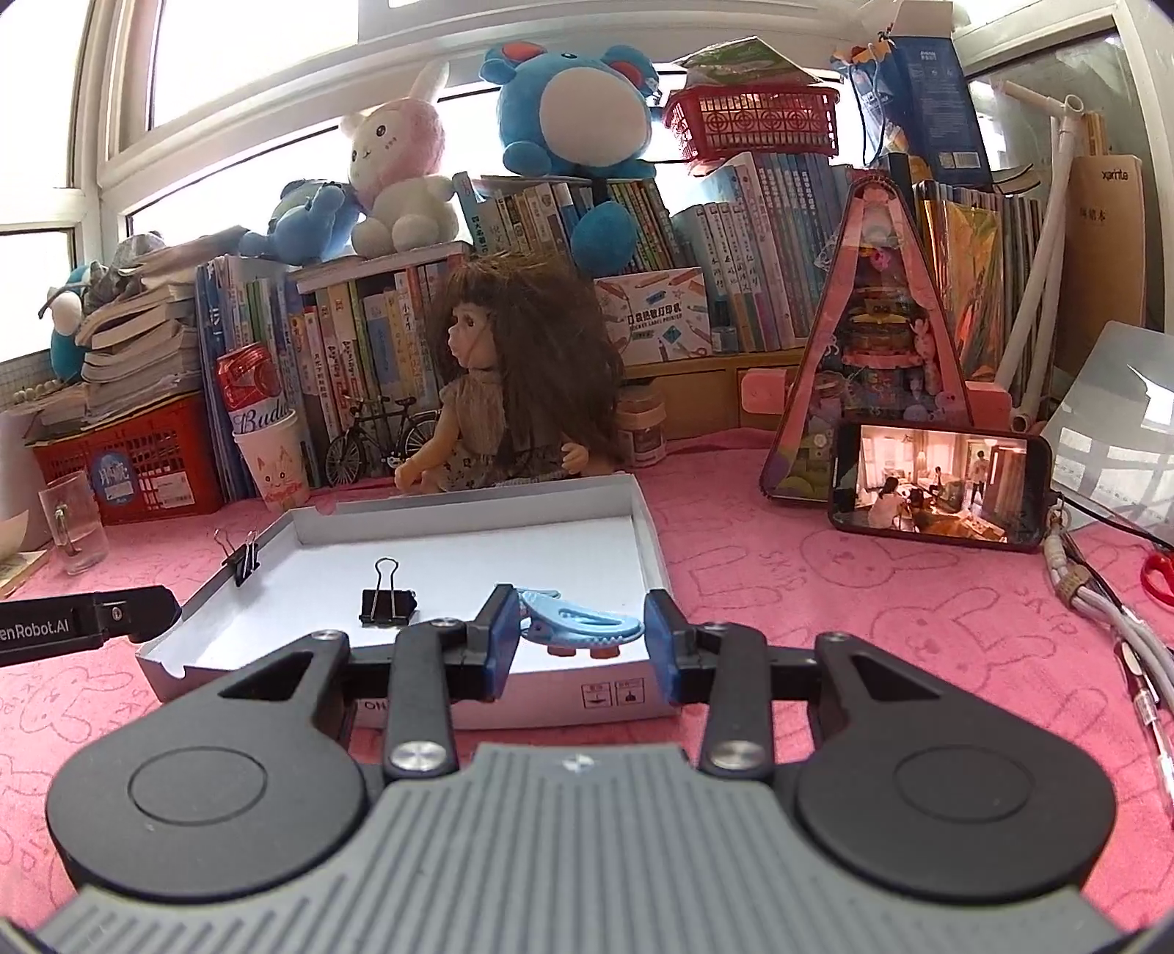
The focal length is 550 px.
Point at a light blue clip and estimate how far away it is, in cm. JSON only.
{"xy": [560, 624], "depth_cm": 14.8}
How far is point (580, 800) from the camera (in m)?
0.05
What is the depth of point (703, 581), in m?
0.33
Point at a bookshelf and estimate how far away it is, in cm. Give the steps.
Location: (698, 389)
Opposite edges: (713, 357), (721, 430)
Size in the image = √((721 - 713)² + (430 - 357)²) = 73 px
Physical size ≈ 8.0 cm
Depth = focal length × physical size / size in the image = 550 × 8.0 / 73 = 60.3 cm
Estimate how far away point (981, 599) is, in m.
0.26
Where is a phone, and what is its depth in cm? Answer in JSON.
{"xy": [943, 485], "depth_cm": 32.1}
